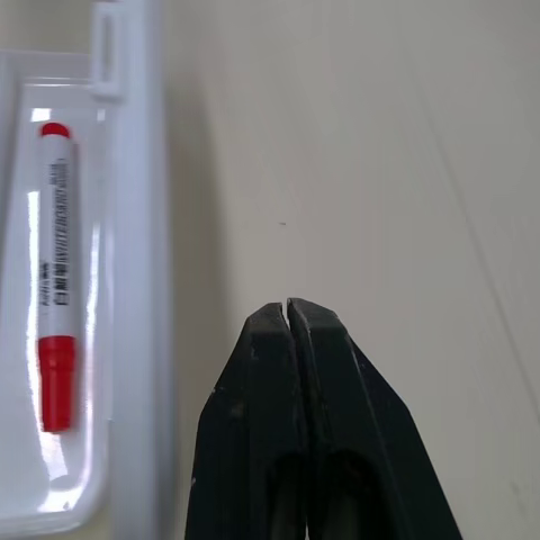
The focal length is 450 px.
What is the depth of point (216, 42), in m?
0.248
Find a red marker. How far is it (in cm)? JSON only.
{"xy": [55, 303], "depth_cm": 16.4}
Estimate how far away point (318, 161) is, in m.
0.229
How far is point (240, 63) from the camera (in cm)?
24.5
